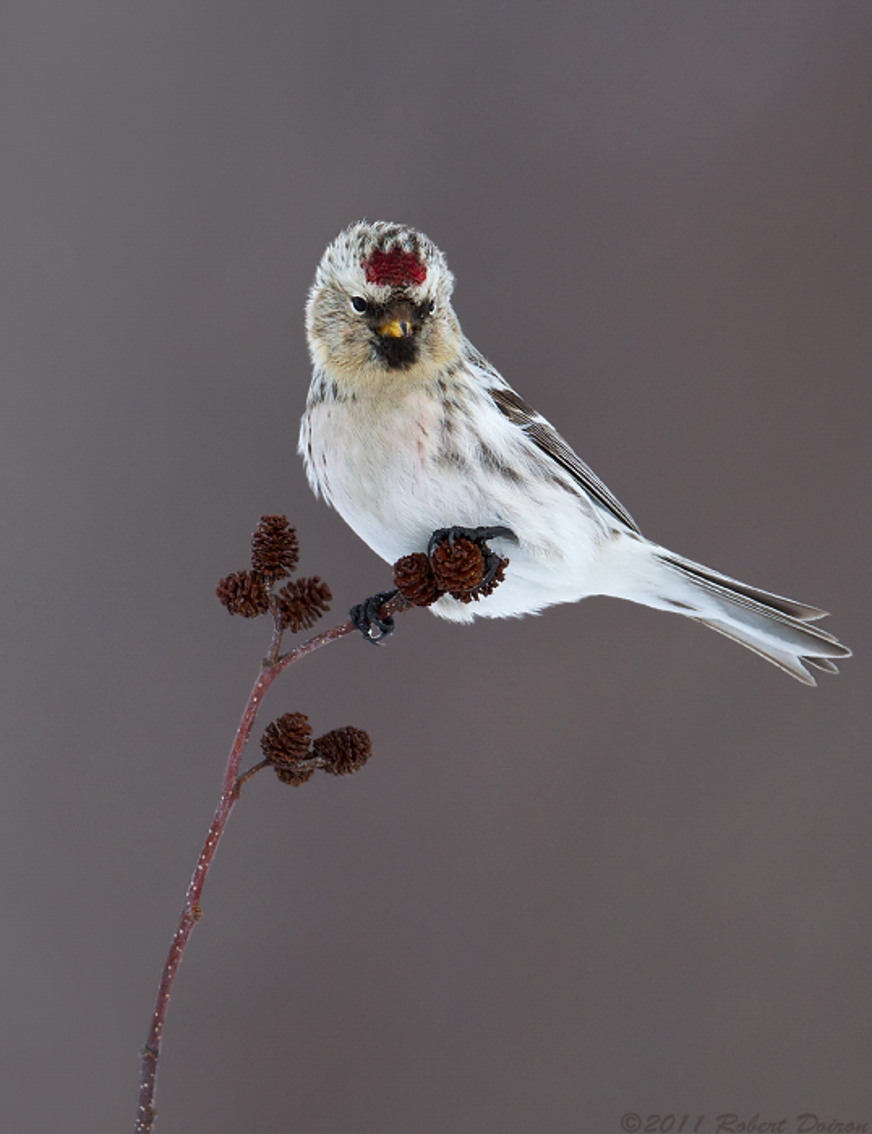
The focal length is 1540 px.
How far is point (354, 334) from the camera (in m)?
0.28
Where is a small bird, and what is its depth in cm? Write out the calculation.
Pixel: (485, 460)
Edges: (310, 324), (811, 684)
Size in the image = sqrt((811 - 310)^2 + (684 - 324)^2) = 617 px
Actual size ≈ 11.5 cm
Depth = focal length * actual size / size in the image = 1540 * 11.5 / 617 = 28.7 cm
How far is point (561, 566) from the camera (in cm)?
30.1
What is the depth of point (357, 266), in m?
0.28
